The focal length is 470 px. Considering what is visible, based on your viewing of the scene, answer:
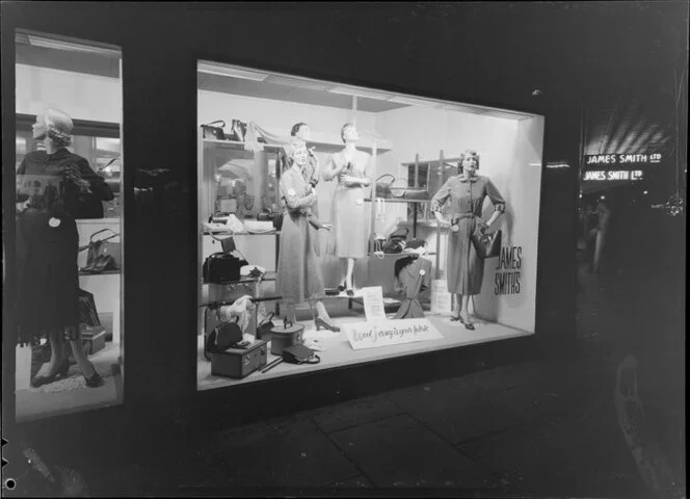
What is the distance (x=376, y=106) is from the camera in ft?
11.1

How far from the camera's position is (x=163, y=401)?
2641 millimetres

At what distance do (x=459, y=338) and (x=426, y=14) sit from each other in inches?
93.0

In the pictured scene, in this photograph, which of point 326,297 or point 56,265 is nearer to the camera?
point 56,265

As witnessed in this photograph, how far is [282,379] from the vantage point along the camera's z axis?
3.02 m

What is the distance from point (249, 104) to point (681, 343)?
3.42 m

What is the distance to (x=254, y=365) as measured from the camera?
3.10 metres

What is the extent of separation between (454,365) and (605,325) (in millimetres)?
1162

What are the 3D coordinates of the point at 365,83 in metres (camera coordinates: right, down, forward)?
(0.13, -1.04, 2.94)

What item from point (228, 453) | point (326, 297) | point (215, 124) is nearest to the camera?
point (228, 453)

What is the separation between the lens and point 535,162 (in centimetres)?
378

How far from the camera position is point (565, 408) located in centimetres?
340

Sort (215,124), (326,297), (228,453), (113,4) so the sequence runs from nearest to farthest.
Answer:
(113,4)
(228,453)
(215,124)
(326,297)

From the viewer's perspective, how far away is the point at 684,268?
314 cm

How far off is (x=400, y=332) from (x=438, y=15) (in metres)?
2.16

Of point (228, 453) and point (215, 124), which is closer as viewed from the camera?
point (228, 453)

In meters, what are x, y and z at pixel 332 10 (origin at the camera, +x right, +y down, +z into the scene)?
(-0.07, -1.26, 2.48)

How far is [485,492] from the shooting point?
2670mm

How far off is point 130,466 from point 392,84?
2.70m

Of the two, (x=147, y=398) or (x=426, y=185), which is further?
(x=426, y=185)

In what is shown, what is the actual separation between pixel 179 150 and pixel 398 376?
208 cm

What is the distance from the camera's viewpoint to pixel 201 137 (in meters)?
3.20

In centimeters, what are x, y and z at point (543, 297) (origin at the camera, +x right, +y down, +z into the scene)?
(162, 39, 383)
